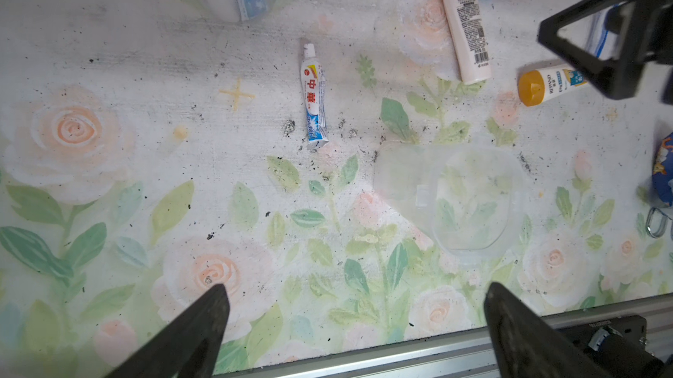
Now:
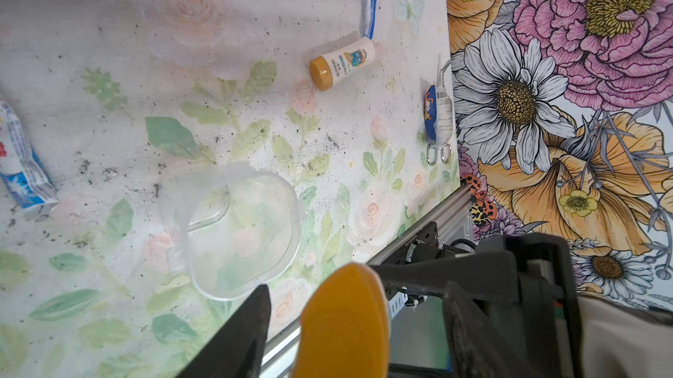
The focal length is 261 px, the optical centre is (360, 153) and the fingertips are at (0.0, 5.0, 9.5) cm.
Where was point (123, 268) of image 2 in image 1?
[341, 208]
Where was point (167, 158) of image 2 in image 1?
[387, 133]
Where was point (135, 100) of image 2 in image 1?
[380, 83]
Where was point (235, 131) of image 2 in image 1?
[440, 125]
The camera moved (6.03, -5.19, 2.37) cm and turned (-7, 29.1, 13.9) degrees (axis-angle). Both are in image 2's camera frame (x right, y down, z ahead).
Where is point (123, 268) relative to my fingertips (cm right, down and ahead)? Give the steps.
In image 1: (341, 208)
Lens distortion: small
Corrected for the turn = (341, 208) rotated by (7, -29.1, -13.9) degrees = (206, 203)
Disparity in x = 206 - 123 = 83 px
Pixels from centre = 206 - 360 = -154 px
Depth = (focal length × move right - pixels from centre × move ahead) / disparity = (261 × 6.03 - (-154) × 2.37) / 83 = (1573.83 - (-364.98)) / 83 = 1938.81 / 83 = 23.4 cm
Right of the camera ≈ -21.2 cm
Down from the camera ≈ 9.8 cm
Offset = (right, down, depth) - fingertips = (-21.2, 9.8, 23.4) - (0.0, 5.0, 9.5) = (-21.2, 4.8, 13.9) cm
Between the fingers? no
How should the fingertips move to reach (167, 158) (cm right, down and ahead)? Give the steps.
In image 1: (387, 133)
Lens distortion: small
Corrected for the turn = (387, 133) rotated by (7, -29.1, -13.9) degrees = (238, 108)
Disparity in x = 238 - 167 = 71 px
Pixels from centre = 238 - 360 = -122 px
Depth = (focal length × move right - pixels from centre × move ahead) / disparity = (261 × 6.03 - (-122) × 2.37) / 71 = (1573.83 - (-289.14)) / 71 = 1862.97 / 71 = 26.2 cm
Right of the camera = (x - centre x) × depth / focal length = (167 - 360) × 26.2 / 261 = -19.4 cm
Down from the camera = (y - centre y) × depth / focal length = (158 - 153) × 26.2 / 261 = 0.5 cm
Offset = (right, down, depth) - fingertips = (-19.4, 0.5, 26.2) - (0.0, 5.0, 9.5) = (-19.4, -4.5, 16.7) cm
Between the fingers? no
